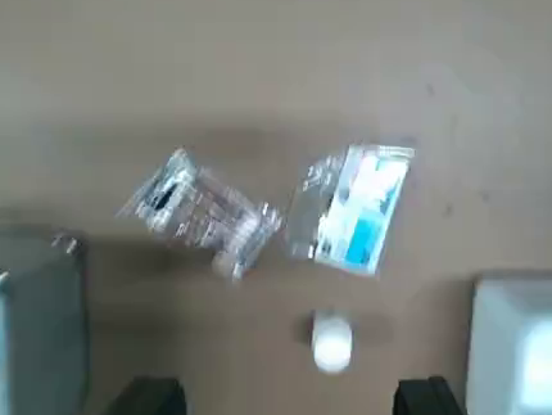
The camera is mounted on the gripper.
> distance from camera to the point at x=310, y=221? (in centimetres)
Depth: 44.9 cm.
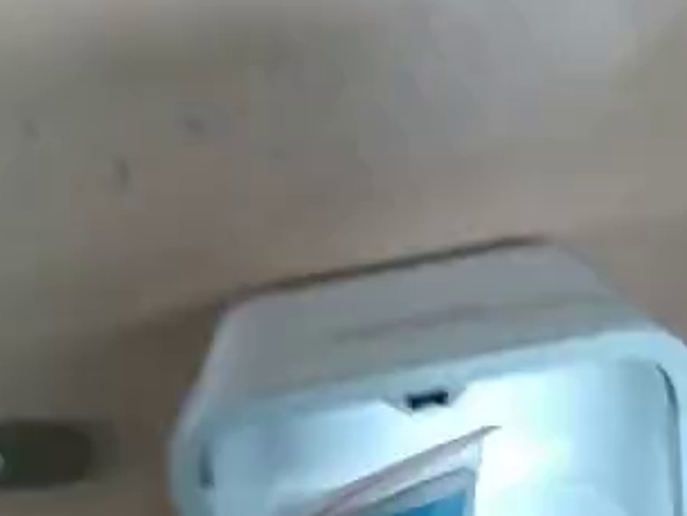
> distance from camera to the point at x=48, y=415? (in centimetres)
Depth: 36.3 cm.
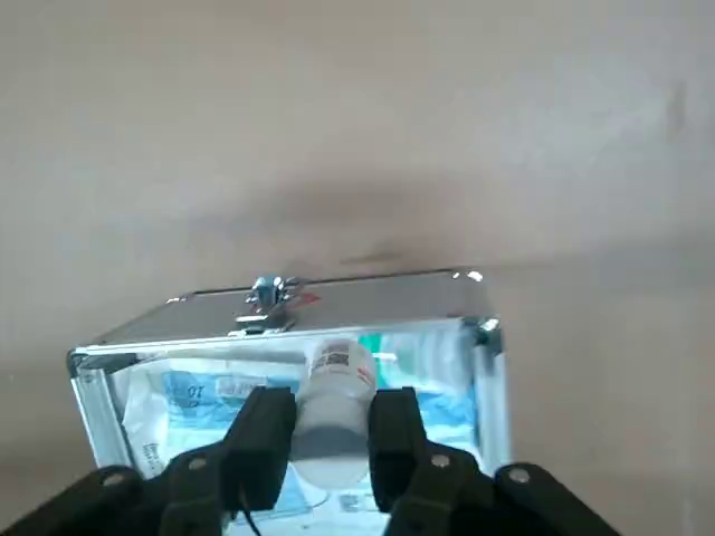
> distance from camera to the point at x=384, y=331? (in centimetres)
Depth: 22.2 cm.
